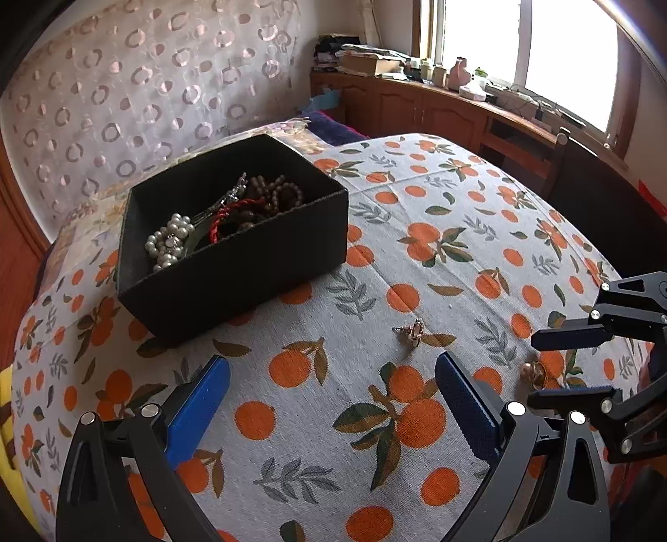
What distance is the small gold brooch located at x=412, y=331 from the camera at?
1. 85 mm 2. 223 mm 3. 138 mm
3. 138 mm
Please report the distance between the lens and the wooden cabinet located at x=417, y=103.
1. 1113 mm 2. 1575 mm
1. 1113 mm
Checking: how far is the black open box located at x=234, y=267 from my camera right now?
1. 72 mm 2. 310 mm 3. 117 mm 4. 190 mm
3. 117 mm
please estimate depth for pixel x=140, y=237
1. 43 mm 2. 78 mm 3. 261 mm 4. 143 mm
4. 143 mm
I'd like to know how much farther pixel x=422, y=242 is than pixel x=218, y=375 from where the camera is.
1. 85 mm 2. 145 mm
1. 85 mm
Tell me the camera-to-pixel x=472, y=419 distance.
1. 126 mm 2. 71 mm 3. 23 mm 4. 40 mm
2. 71 mm
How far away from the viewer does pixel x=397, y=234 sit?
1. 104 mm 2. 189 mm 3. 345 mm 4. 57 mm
2. 189 mm
